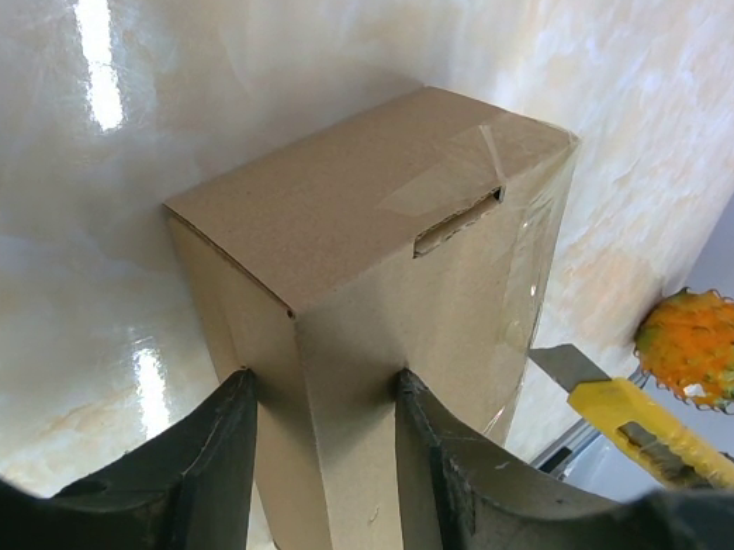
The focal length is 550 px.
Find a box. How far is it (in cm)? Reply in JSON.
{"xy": [384, 244], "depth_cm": 10.7}
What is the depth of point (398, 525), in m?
0.184
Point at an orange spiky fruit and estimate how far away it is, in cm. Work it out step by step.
Location: (699, 341)
Edge pixels: (699, 294), (699, 407)
Apparent size = 407 - 294 = 113 px
Real size ≈ 10.6 cm
Depth = focal length · real size / apparent size = 550 · 10.6 / 113 = 51.6 cm
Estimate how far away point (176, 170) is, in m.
0.123
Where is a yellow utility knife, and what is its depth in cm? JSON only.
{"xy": [615, 405], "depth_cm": 17.9}
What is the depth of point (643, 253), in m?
0.416
